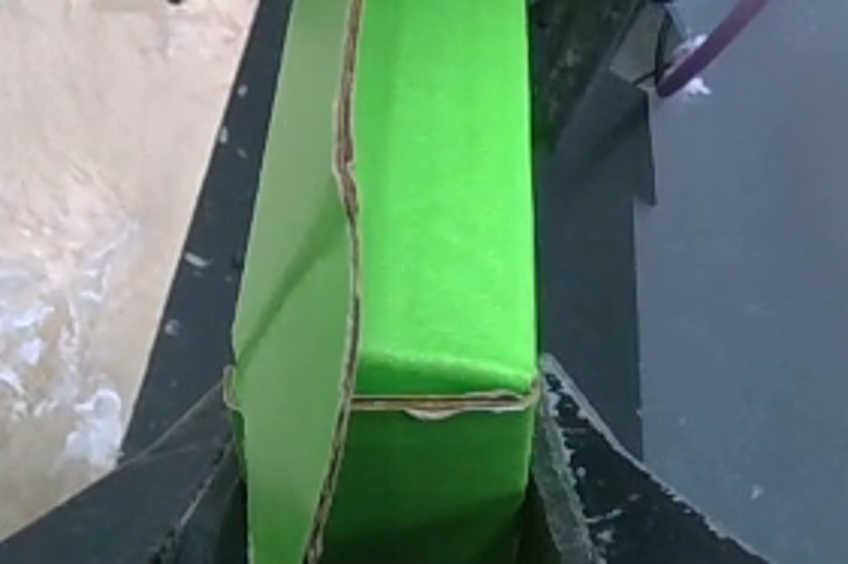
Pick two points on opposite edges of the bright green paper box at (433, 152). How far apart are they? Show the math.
Real size ≈ 2.5 cm
Edges: (267, 152), (529, 152)
Apparent size = 529 − 267 = 262 px
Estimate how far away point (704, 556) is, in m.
0.083
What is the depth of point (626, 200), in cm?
43.5
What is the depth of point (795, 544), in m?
0.375
